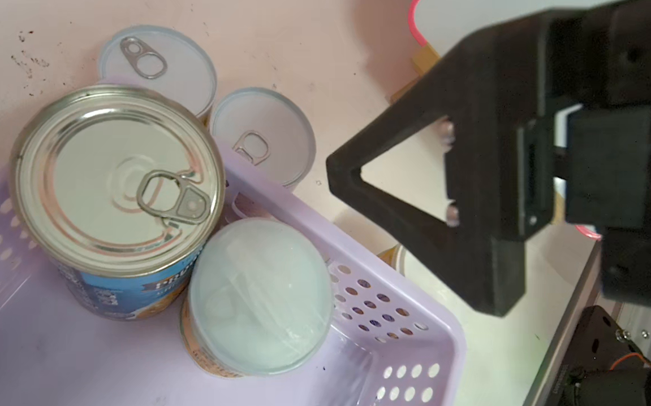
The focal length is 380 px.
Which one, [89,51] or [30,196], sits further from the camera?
[89,51]

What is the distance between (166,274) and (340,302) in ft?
0.44

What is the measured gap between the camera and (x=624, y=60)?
0.10m

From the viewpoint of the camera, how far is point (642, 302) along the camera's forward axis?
4.12 inches

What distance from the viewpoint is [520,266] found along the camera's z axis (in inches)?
4.44

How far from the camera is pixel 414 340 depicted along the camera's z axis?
0.827ft

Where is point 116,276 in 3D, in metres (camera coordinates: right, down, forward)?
(-0.082, 0.027, 0.138)

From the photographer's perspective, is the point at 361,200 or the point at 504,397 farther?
the point at 504,397

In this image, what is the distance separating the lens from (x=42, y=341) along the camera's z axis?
20.0 centimetres

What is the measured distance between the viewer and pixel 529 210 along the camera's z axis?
0.336 ft

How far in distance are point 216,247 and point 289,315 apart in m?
0.05

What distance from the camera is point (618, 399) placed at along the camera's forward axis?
316mm

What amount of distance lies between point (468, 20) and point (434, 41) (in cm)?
3.0

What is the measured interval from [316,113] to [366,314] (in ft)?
0.62

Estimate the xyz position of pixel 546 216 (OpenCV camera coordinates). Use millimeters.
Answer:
(56, 4, 107)

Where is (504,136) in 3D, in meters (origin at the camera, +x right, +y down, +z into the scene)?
(0.042, -0.014, 0.099)

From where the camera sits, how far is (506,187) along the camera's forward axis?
101 mm

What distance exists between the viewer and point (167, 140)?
170 mm

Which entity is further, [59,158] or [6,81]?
[6,81]

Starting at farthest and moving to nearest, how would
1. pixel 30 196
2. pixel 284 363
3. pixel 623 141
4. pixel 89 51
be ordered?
pixel 89 51 → pixel 284 363 → pixel 30 196 → pixel 623 141

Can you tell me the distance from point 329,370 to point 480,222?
20.0cm

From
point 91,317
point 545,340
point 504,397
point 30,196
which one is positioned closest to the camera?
point 30,196

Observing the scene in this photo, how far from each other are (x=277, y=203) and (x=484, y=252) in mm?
130
